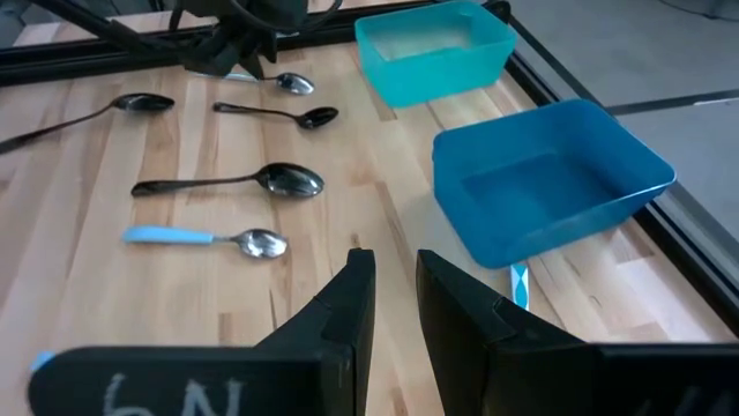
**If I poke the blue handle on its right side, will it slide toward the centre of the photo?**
no

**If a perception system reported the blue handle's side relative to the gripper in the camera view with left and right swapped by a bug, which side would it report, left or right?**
right

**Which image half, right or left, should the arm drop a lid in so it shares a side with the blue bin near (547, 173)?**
right

